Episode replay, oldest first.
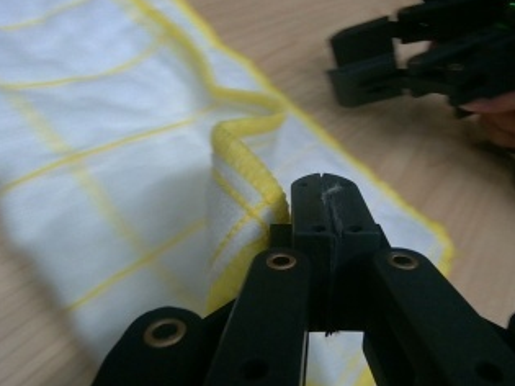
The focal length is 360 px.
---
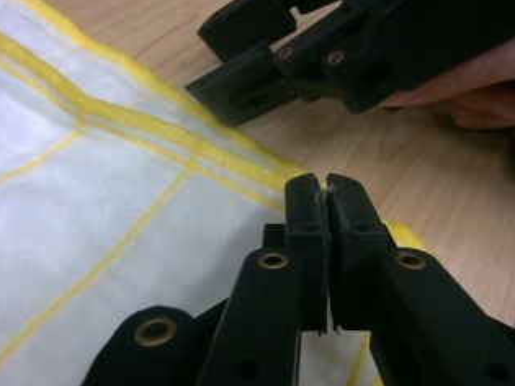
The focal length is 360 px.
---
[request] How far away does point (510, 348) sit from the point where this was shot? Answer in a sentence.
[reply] It's roughly 4.6 centimetres from the lens.
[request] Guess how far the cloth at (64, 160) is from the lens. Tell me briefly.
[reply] Estimated at 14.2 centimetres.
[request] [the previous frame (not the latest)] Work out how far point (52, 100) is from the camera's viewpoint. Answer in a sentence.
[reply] I'd say 17.1 centimetres.
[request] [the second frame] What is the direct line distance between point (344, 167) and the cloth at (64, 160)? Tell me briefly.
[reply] ~11.4 centimetres
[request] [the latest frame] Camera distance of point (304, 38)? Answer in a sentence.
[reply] The depth is 11.3 centimetres.
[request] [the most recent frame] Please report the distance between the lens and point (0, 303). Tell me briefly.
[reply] Maybe 11.4 centimetres.
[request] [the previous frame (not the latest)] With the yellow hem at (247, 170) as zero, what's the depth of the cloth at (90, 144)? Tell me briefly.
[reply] by 6.1 centimetres
